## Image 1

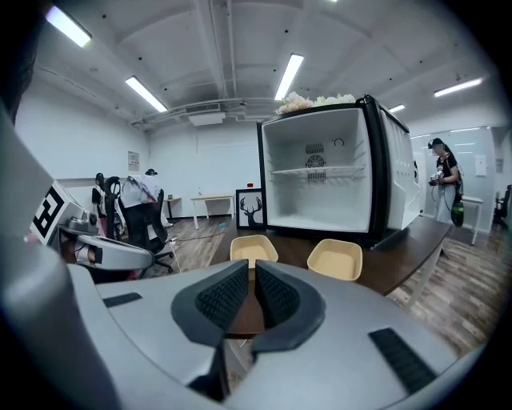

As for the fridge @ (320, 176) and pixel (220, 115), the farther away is pixel (220, 115).
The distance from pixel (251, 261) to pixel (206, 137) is 4.0 metres.
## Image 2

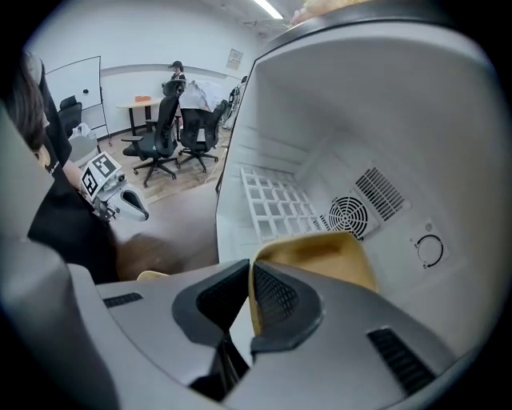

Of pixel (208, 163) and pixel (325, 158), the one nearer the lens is pixel (325, 158).
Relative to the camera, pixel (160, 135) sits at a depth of 1.0 metres.
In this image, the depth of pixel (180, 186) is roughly 1.4 metres.
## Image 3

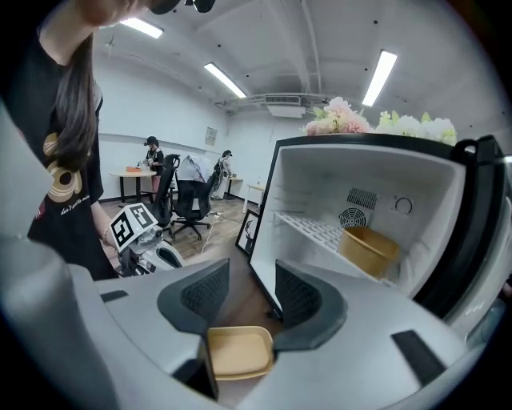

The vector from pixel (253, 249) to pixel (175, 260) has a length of 0.3 metres.
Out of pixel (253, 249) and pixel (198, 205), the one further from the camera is pixel (198, 205).
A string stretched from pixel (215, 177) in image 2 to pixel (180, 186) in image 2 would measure 0.5 metres.
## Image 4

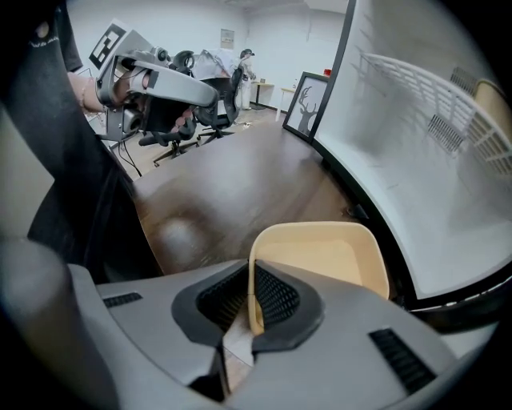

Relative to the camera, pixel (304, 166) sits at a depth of 0.3 metres.
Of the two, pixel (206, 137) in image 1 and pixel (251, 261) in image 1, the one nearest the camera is pixel (251, 261) in image 1.
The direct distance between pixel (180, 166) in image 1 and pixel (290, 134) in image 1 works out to 3.9 metres.
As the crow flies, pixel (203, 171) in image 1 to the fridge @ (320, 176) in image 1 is 3.6 metres.
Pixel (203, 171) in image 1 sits 3.5 metres from the camera.
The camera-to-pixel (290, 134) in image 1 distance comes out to 0.5 metres.
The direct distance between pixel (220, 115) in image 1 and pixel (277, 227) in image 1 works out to 3.5 metres.
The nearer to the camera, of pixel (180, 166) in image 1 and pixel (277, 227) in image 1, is pixel (277, 227) in image 1.
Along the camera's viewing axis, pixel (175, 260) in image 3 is 0.2 metres out.
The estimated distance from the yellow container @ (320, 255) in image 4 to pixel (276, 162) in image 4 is 0.2 metres.
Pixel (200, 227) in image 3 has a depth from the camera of 2.0 metres.
